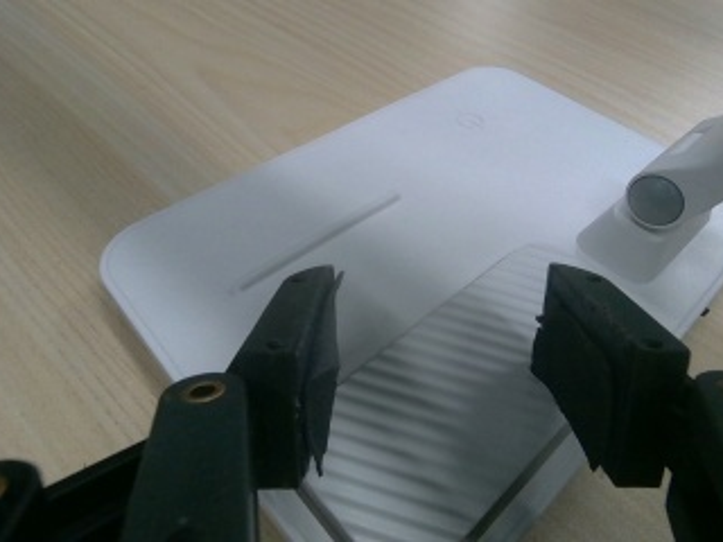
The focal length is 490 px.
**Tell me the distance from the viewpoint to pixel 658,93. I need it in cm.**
22.1

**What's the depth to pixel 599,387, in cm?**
7.3

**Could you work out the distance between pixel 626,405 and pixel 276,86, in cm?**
18.4

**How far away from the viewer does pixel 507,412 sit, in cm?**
9.9

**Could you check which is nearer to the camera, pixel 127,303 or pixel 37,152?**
pixel 127,303

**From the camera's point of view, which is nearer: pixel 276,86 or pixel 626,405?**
pixel 626,405

